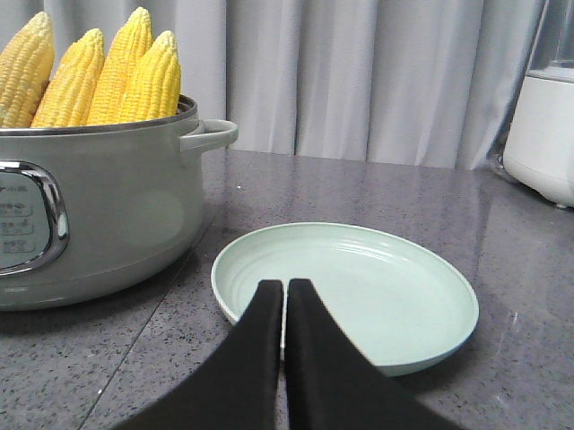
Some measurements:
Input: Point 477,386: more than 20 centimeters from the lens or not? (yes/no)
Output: Yes.
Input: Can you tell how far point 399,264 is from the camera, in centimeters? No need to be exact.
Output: 39 centimeters.
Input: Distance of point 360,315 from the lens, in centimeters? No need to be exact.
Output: 33 centimeters.
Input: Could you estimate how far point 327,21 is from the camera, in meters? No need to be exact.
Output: 0.74 meters.
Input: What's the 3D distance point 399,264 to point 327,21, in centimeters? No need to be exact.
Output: 50 centimeters.
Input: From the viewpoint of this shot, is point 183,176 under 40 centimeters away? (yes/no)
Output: Yes.
